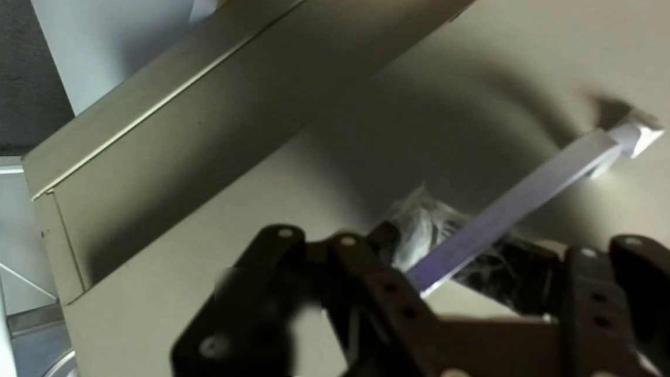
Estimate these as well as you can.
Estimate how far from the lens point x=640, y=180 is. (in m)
0.172
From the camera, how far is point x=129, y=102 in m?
0.259
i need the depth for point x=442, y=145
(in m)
0.199
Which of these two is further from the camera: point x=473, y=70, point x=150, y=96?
point x=150, y=96
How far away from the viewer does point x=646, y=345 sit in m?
0.118
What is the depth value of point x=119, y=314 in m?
0.212
